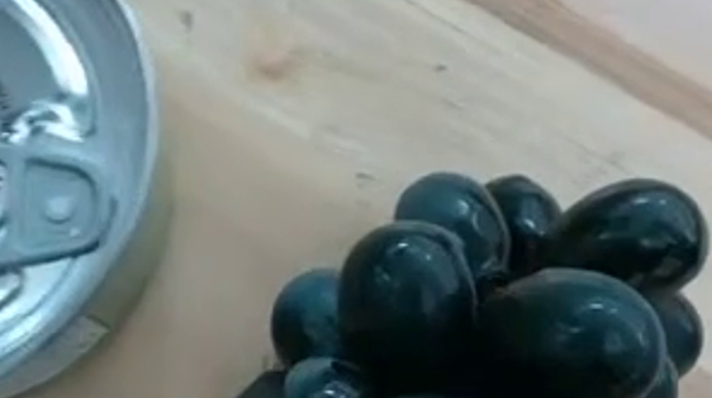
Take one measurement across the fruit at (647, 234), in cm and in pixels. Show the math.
Real size ≈ 1.9 cm
Opposite edges: (563, 212), (706, 251)
Size in the image = √((706 - 563)² + (251 - 212)²) = 148 px
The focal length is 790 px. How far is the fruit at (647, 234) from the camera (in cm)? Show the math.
Distance from the camera = focal length · real size / size in the image = 790 · 1.9 / 148 = 10.1 cm
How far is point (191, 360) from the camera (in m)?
0.15
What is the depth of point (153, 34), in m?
0.16
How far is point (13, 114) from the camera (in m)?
0.12
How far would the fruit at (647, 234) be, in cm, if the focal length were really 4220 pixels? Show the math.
Distance from the camera = focal length · real size / size in the image = 4220 · 1.9 / 148 = 54.2 cm
